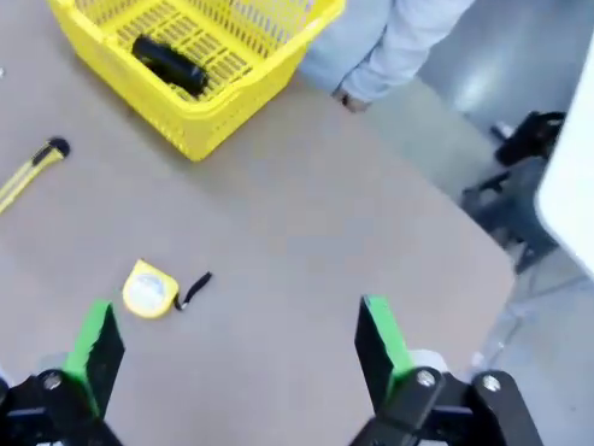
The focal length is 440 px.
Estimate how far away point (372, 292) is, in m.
0.534
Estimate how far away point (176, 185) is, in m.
0.567
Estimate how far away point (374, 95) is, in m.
0.823
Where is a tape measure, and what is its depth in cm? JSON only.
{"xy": [151, 292], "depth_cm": 48.3}
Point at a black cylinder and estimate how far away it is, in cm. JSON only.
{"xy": [168, 65], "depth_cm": 58.9}
